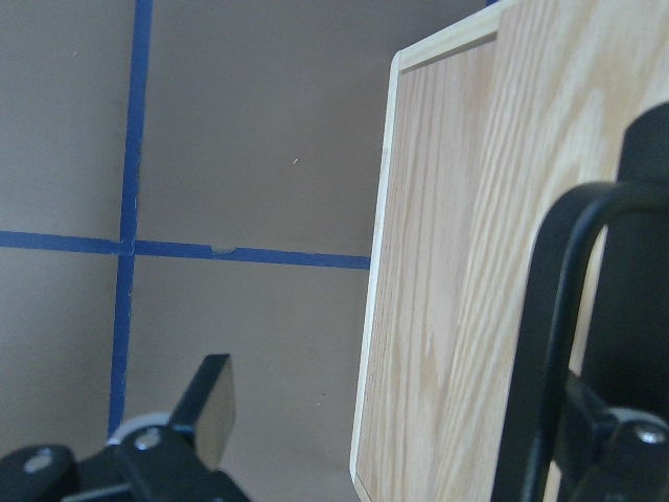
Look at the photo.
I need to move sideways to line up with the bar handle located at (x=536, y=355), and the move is 3.9 cm to the right.
